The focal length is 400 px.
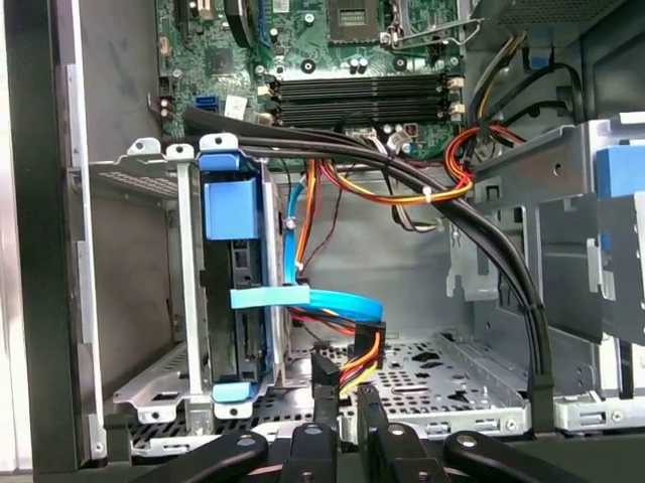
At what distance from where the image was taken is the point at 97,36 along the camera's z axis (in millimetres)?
234

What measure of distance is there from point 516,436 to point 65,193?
0.22 meters

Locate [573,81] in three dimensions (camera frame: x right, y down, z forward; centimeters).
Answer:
(20.7, -13.6, 32.4)

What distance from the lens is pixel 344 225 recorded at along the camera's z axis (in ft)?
1.12

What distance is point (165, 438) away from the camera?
0.17 m

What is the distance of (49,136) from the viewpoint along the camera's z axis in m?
0.16

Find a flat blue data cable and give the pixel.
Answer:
(301, 299)

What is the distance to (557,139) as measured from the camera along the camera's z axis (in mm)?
203

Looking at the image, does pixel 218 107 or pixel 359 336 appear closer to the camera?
pixel 359 336

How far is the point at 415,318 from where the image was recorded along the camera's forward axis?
0.34 m

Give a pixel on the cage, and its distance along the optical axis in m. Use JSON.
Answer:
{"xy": [189, 272], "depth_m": 0.185}

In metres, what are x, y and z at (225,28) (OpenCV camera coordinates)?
(-0.079, -0.176, 0.319)

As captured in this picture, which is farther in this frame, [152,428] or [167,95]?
[167,95]

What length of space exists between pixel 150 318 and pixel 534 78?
0.34m

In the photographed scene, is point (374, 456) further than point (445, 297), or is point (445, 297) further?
point (445, 297)

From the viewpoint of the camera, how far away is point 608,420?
175 millimetres

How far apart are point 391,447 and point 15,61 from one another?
0.667ft

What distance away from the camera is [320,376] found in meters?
0.18

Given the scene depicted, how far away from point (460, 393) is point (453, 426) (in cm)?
5.3
